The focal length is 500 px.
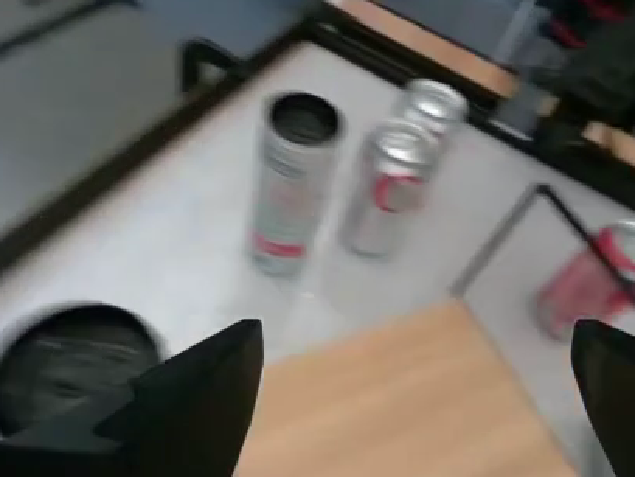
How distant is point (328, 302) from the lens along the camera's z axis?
1.451 ft

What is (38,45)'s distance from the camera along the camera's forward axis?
190.3cm

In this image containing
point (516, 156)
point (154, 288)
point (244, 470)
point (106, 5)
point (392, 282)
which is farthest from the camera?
point (106, 5)

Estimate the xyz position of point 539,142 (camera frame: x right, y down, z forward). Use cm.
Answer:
(28.7, -12.4, 62.6)

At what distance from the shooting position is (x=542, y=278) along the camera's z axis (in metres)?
0.506

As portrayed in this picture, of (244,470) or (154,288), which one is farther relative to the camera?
(154,288)

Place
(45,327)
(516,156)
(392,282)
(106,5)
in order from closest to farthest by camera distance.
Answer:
(45,327) < (392,282) < (516,156) < (106,5)

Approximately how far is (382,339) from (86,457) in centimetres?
32.8

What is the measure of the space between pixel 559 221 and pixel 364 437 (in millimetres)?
386

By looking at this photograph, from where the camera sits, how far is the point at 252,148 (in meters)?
0.541

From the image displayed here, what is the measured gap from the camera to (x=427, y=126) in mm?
434

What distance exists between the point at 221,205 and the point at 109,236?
0.100 m

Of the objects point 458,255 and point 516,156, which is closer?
point 458,255

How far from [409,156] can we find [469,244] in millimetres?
164

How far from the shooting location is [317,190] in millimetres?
363

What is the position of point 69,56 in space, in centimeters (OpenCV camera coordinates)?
(-88.0, -64.7, 189.8)

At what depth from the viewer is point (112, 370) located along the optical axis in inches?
6.85

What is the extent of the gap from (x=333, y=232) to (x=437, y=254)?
0.108 m

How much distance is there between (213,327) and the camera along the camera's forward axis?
40.8 centimetres

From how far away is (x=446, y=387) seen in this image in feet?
1.172

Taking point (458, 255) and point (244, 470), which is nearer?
point (244, 470)

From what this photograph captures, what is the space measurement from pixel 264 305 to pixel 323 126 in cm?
16.3

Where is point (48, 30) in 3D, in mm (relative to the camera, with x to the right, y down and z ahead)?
(-983, -766, 1970)
